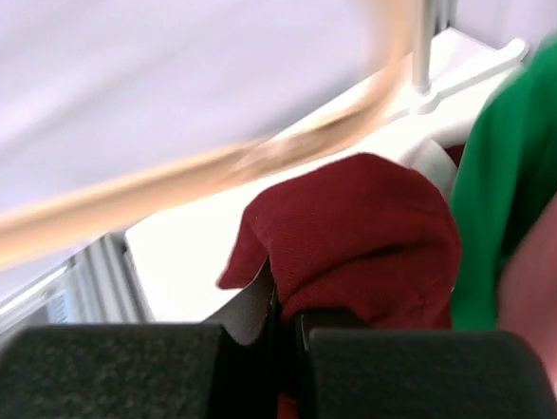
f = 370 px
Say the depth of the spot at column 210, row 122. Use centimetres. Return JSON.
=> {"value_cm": 60.7}
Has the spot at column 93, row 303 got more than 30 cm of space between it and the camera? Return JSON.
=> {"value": true}
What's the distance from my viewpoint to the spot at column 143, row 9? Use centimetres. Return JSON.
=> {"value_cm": 45.4}
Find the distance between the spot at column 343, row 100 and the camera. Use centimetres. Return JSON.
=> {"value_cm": 66.9}
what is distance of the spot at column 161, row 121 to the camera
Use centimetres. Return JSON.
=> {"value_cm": 56.4}
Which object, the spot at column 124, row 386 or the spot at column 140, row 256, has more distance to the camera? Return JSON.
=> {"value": "spot at column 140, row 256"}
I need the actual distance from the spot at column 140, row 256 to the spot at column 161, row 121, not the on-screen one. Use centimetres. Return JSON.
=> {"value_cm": 21.8}
